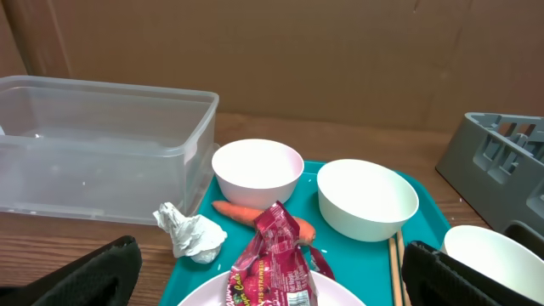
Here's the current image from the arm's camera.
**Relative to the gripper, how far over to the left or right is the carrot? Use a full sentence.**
The horizontal offset in the image from the tool tip to the carrot is 3.4 cm left.

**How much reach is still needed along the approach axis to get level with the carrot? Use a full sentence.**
Depth-wise, along the approach, the carrot lies in front of the fingers by 18.3 cm.

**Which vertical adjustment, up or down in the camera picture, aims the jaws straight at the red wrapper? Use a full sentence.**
Seen from the hand camera, aiming at the red wrapper calls for a shift down.

